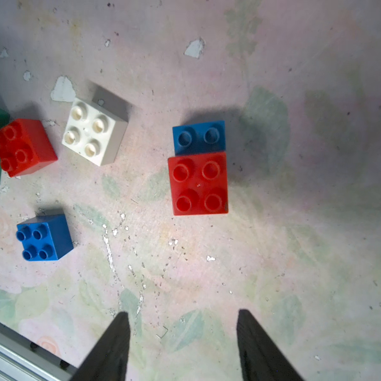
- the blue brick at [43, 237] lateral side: left
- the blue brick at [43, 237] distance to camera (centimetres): 17.2
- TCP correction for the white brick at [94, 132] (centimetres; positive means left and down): (5.5, -5.9)
